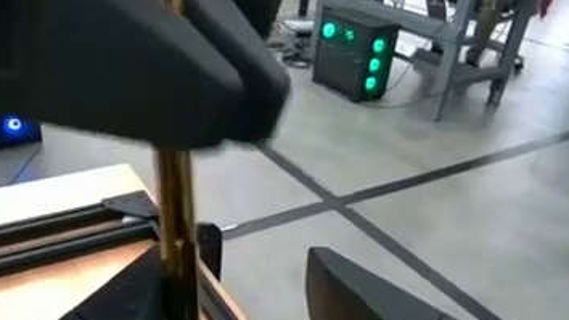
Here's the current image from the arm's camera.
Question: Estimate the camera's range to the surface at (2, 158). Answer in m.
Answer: 2.32 m

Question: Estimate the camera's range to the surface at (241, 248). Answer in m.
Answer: 2.00 m

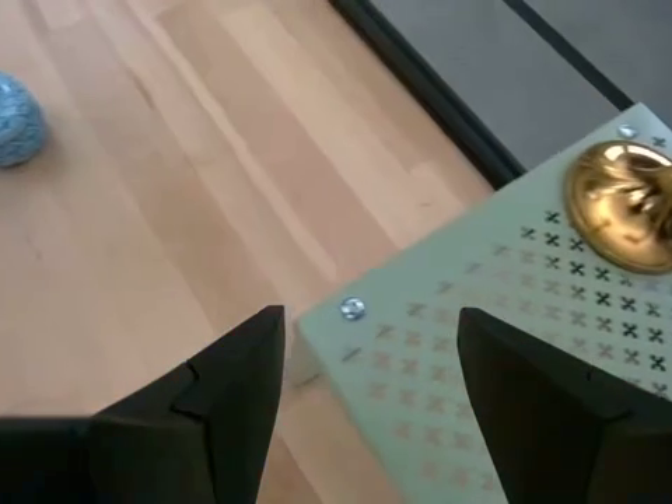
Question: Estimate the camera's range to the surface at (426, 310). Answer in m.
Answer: 0.18 m

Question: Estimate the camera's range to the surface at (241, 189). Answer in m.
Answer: 0.34 m

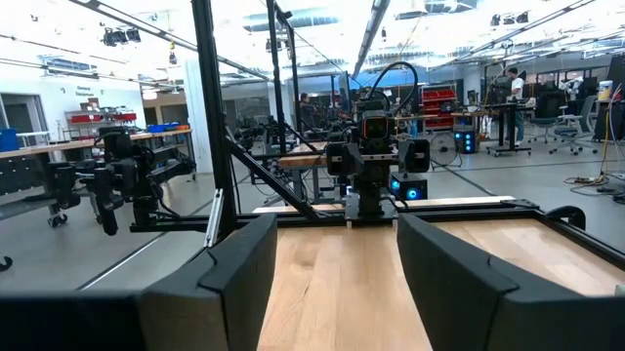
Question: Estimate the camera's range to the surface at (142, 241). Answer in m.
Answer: 3.28 m

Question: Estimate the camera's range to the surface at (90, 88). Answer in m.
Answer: 5.39 m

